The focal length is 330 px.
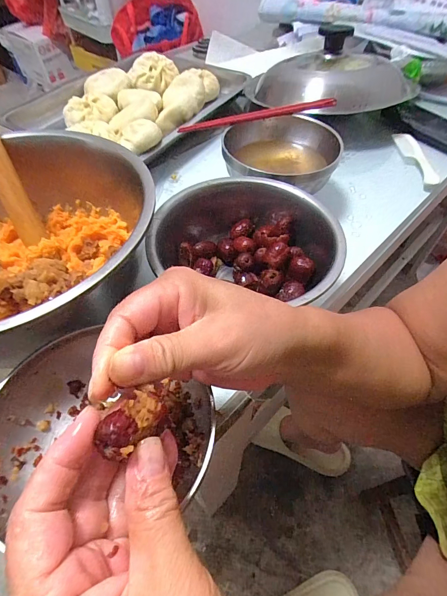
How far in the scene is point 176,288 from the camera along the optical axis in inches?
7.40

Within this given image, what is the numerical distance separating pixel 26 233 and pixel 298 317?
307mm

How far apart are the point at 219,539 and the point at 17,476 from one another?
0.589 m

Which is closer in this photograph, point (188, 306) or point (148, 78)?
point (188, 306)

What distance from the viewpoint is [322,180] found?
41.4cm

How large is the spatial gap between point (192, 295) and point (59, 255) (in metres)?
0.252

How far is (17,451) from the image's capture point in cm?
23.7

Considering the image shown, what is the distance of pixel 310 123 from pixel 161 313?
41.2cm

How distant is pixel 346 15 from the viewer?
70.8 cm

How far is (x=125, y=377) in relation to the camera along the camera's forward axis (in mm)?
162

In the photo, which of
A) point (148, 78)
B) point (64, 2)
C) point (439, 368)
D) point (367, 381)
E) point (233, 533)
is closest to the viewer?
point (367, 381)

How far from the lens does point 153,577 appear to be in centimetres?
12.2

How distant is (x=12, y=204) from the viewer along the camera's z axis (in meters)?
0.352

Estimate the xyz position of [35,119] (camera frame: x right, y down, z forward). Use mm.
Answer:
(-331, -314, 587)

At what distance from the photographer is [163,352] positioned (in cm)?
17.3

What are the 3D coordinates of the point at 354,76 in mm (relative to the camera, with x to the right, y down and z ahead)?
(219, -370, 557)

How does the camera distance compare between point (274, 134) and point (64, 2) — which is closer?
point (274, 134)

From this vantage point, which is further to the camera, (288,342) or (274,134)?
(274,134)

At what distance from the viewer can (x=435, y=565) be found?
36.0 centimetres

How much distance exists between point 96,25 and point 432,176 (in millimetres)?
1454

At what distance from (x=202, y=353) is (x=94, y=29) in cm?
168.7

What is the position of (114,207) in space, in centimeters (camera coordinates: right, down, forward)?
(-13.1, -10.8, 40.0)

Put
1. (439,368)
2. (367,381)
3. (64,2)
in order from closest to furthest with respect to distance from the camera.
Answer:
(367,381) → (439,368) → (64,2)
